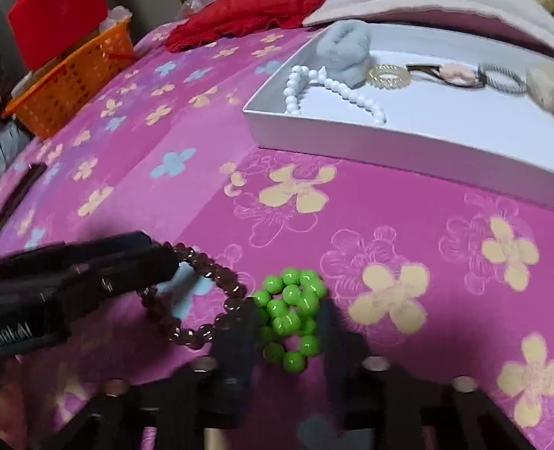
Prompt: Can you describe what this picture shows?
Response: A dark gripper reaches over beaded bracelets on a flowery pink cloth, with a shallow white tray of hair ties and beads behind them and an orange basket in the corner.

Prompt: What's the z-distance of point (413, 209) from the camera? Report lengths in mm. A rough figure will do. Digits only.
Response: 149

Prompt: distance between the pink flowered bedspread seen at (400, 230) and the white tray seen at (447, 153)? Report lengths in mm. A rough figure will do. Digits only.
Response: 51

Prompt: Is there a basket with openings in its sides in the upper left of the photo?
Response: Yes, there is a basket with openings there.

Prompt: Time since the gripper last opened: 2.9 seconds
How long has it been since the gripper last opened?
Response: It has been 2.9 seconds.

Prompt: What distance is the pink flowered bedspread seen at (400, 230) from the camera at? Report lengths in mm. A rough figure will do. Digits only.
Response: 144

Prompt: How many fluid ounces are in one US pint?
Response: There are 16 fluid ounces in one US pint.

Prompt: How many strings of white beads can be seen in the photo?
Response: There is one string of white beads.

